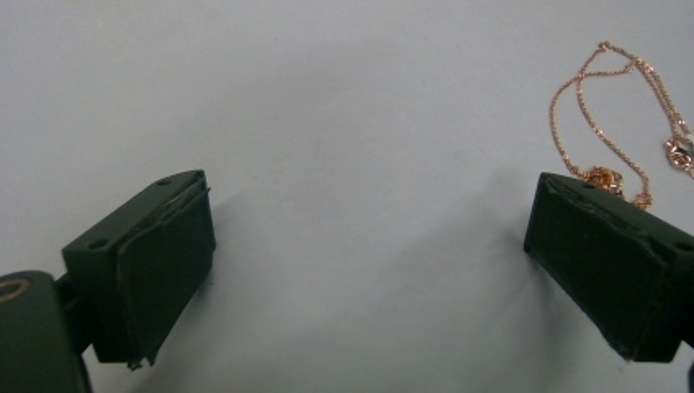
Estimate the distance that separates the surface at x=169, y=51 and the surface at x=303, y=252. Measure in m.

0.085 m

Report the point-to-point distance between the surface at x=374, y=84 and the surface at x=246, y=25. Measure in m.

0.051 m

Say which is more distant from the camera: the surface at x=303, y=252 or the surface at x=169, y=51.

the surface at x=169, y=51

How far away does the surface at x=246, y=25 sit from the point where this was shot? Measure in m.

0.126 m

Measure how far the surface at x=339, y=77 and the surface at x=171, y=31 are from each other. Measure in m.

0.062 m

